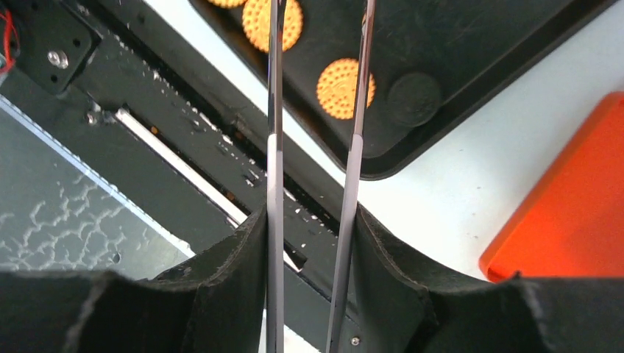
> Does the orange cookie at (336, 84) fall short of being as far from the camera as the tweezers at (354, 159)?
1: yes
2: no
2
> Someone says the orange cookie at (336, 84) is nearer to the camera than the tweezers at (354, 159). Are they right?
1: yes
2: no
2
